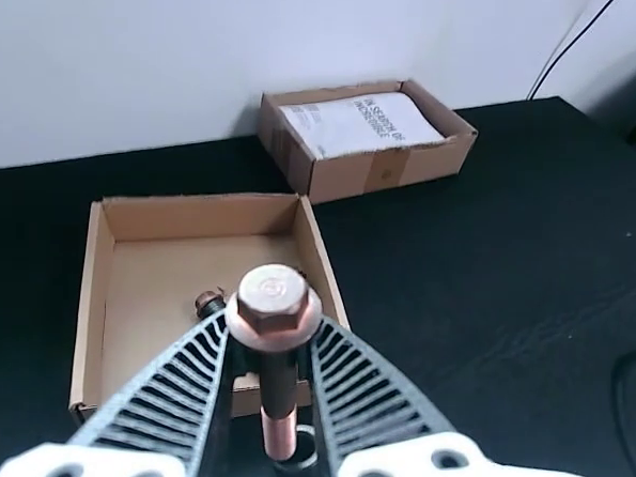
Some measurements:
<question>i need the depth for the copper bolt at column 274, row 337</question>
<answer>approximately 11.2 cm</answer>
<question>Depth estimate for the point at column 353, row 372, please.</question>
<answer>approximately 10.1 cm</answer>
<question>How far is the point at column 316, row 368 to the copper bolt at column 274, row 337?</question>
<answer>approximately 1.4 cm</answer>
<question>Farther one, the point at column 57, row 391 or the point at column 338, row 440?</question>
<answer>the point at column 57, row 391</answer>
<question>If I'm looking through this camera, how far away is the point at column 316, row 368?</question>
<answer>approximately 10.4 cm</answer>
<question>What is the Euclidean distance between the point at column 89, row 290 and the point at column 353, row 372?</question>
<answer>approximately 22.2 cm</answer>
